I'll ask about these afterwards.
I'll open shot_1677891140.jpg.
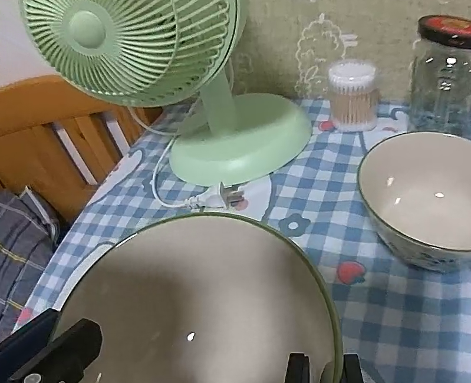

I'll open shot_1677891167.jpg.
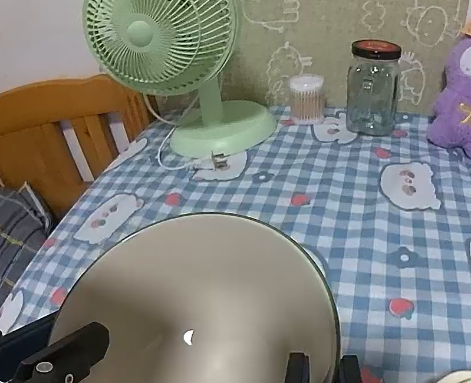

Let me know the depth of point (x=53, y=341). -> Approximately 13.5 centimetres
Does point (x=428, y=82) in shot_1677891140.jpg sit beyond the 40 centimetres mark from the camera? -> No
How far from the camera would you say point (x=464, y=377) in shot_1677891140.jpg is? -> Approximately 18.2 centimetres
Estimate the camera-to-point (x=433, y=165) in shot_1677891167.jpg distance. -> Approximately 43.9 centimetres
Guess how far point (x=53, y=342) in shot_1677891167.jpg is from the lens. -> Approximately 13.5 centimetres
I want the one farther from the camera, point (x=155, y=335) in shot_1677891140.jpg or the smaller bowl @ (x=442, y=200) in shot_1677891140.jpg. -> The smaller bowl @ (x=442, y=200) in shot_1677891140.jpg
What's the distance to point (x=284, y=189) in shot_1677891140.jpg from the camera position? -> Approximately 35.9 centimetres
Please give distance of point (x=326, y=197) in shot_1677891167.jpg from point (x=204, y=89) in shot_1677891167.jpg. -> Approximately 26.2 centimetres
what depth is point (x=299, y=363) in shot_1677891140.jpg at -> Approximately 10.0 centimetres
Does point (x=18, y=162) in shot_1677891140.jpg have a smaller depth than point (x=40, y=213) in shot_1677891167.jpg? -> Yes
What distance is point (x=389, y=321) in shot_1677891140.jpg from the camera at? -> Approximately 23.0 centimetres
